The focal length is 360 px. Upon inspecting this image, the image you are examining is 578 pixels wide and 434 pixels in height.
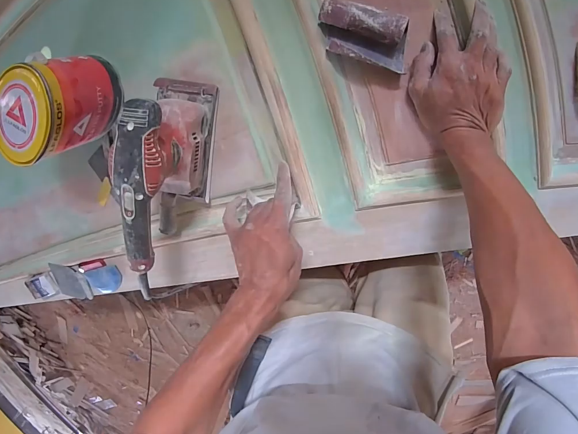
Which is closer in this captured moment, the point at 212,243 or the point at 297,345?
the point at 297,345

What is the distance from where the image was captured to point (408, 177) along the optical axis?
1.568ft

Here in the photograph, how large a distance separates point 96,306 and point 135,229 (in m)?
1.87

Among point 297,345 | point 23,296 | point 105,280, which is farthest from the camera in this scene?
point 23,296

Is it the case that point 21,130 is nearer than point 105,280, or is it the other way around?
point 21,130

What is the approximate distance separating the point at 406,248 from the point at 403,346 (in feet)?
0.51

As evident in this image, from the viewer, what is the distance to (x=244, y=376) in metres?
0.48

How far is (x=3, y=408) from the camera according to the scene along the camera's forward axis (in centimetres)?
162.9

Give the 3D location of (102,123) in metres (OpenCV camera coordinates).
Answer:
(-0.284, -0.157, 0.488)

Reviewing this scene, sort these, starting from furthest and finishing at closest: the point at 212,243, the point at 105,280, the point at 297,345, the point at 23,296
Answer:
the point at 23,296 → the point at 105,280 → the point at 212,243 → the point at 297,345

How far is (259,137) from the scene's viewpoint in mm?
498

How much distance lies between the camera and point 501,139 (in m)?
0.40

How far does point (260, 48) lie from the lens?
1.391 feet

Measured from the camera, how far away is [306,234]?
21.40 inches

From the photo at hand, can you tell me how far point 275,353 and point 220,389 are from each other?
14.1 centimetres

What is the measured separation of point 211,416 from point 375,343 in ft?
0.87

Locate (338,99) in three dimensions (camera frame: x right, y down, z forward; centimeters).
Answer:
(6.3, -15.1, 43.2)

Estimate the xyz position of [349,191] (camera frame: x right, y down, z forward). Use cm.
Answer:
(8.5, -3.6, 49.4)

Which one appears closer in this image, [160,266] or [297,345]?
[297,345]

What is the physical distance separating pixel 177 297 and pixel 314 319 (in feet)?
4.34

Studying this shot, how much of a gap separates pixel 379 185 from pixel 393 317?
22.5 centimetres

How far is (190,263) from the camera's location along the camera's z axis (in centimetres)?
61.1

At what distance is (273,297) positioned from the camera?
0.43 meters
